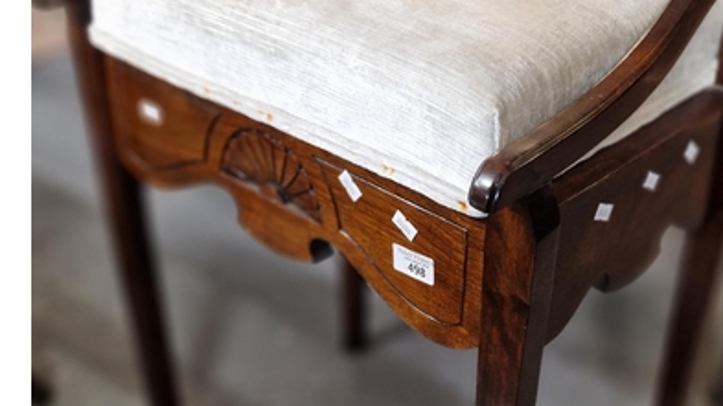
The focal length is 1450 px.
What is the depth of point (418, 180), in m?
1.178
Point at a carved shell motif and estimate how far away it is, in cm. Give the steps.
Position in the image: (271, 169)
Edge pixels: (229, 138), (319, 206)
Span in pixels = sqrt((319 - 229)^2 + (206 - 138)^2) = 113 px
Real span: about 10.4 cm
Depth = focal length * real span / span in pixels = 1450 * 10.4 / 113 = 133.5 cm
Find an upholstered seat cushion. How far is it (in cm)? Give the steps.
Position in the image: (389, 32)
Edge pixels: (96, 10), (714, 54)
Span in pixels = sqrt((714 - 96)^2 + (54 - 10)^2) = 620 px
Real span: about 53.2 cm
Depth = focal length * real span / span in pixels = 1450 * 53.2 / 620 = 124.4 cm
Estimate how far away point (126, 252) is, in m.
1.638
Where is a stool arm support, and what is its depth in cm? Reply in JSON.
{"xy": [641, 59], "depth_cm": 117.9}
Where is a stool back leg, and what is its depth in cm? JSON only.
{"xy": [711, 243], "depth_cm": 148.8}
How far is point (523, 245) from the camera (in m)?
1.144
